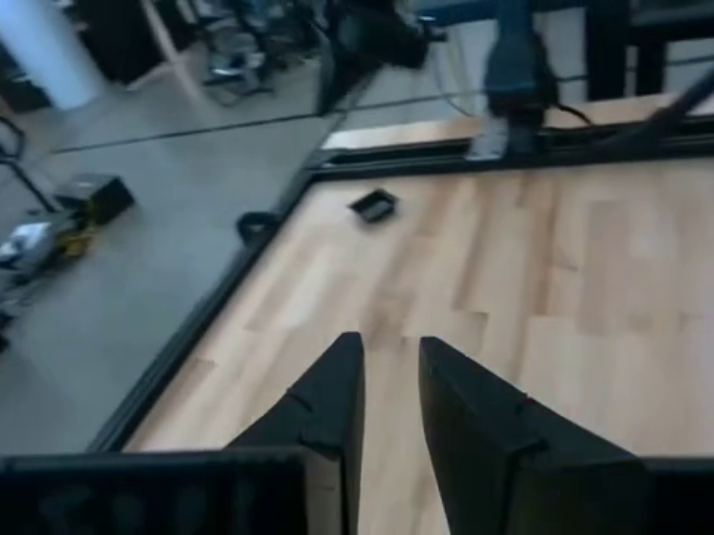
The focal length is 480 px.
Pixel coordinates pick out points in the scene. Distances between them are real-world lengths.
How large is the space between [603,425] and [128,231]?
10.195ft

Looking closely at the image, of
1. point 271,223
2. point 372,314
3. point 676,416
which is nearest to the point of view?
point 676,416

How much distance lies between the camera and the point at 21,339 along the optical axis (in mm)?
2451

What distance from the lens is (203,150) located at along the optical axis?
3.668 metres

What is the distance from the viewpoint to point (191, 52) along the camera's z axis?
5.420 metres

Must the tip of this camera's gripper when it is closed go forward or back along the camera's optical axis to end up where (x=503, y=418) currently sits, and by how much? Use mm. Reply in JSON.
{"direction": "back", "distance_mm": 41}

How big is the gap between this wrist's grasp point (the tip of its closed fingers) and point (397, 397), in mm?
385

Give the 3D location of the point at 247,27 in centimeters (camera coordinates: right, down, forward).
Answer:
(-99.8, -218.4, 436.5)

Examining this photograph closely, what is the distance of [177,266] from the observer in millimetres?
2533

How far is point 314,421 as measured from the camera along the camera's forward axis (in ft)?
0.218

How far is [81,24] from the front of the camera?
481.0cm

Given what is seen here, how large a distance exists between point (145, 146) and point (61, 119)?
1728 mm

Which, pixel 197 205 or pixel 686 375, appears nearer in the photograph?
pixel 686 375

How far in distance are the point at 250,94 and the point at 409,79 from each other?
159.5cm

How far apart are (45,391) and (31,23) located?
13.951 feet

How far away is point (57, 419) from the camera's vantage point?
1906 mm

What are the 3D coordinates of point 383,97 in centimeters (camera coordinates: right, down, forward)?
(18.1, -120.7, 342.7)

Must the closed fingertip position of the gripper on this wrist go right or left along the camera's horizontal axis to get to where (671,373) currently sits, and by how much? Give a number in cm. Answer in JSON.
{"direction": "right", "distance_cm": 25.9}

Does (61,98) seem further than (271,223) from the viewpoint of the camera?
Yes

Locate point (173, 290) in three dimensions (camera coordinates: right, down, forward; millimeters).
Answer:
(-912, 115, 2370)

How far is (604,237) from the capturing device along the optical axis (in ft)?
1.812

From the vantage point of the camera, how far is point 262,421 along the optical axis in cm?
6.7

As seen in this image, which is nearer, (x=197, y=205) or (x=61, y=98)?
(x=197, y=205)

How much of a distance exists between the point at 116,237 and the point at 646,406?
3159 millimetres

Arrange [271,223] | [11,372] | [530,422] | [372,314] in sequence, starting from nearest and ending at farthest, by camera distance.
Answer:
1. [530,422]
2. [372,314]
3. [271,223]
4. [11,372]

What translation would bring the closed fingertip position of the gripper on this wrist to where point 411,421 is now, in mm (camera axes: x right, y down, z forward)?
(42, 125, 344)

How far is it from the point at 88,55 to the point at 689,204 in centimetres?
589.7
